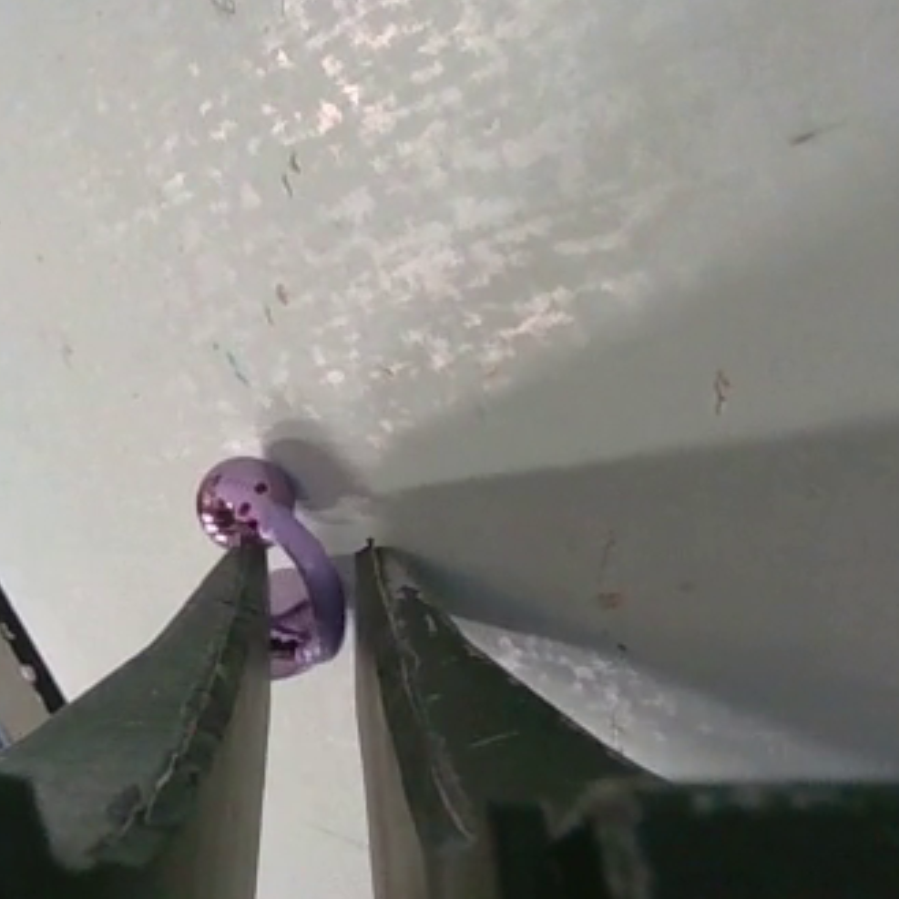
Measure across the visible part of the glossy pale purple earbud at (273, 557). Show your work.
Physical size ≈ 2.9 cm
Edges: (227, 460), (323, 660)
Size in the image = √((323 − 227)² + (660 − 460)²) = 222 px
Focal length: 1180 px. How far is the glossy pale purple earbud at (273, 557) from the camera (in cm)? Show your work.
Depth = focal length × physical size ÷ size in the image = 1180 × 2.9 ÷ 222 = 15.4 cm
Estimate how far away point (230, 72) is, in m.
0.124
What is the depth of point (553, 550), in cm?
12.4
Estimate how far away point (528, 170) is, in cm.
10.1
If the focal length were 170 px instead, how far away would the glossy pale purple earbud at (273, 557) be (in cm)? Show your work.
Depth = focal length × physical size ÷ size in the image = 170 × 2.9 ÷ 222 = 2.2 cm
